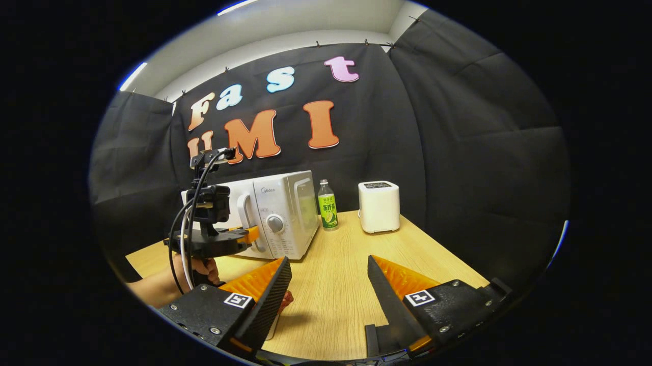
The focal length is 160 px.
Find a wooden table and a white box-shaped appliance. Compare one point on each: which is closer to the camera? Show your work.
Wooden table: pixel (336, 284), depth: about 27.0 cm
White box-shaped appliance: pixel (379, 206), depth: about 45.5 cm
Compare the depths: 27.0 < 45.5
Answer: wooden table
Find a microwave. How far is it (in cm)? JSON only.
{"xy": [285, 203], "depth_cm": 34.9}
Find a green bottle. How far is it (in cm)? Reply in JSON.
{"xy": [326, 206], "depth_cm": 57.3}
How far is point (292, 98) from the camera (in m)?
0.74
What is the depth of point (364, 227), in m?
0.49
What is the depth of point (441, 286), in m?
0.06
